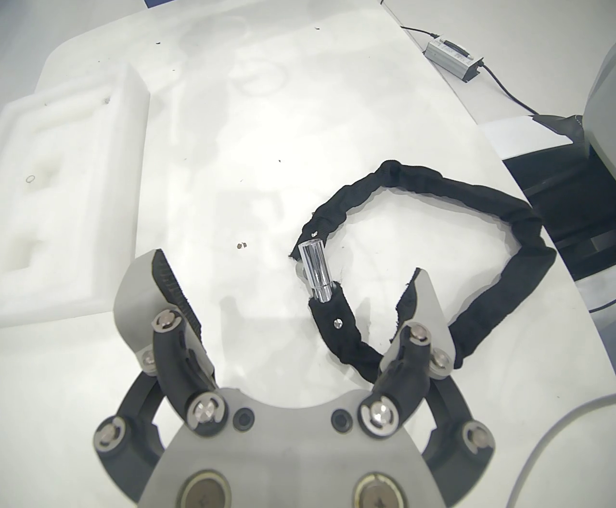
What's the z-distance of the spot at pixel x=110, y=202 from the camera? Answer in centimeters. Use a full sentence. In camera coordinates, the spot at pixel x=110, y=202 has a depth of 21.6 centimeters.
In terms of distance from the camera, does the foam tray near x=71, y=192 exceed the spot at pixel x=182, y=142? Nope
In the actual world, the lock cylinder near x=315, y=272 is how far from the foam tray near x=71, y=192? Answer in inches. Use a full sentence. The 3D distance between the lock cylinder near x=315, y=272 and the foam tray near x=71, y=192 comes to 10.1 inches.
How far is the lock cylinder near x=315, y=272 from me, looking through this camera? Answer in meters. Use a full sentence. In this image, the depth of the lock cylinder near x=315, y=272 is roughly 0.174 meters.
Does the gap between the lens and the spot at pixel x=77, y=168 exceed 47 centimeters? Nope
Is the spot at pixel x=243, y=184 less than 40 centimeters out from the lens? Yep
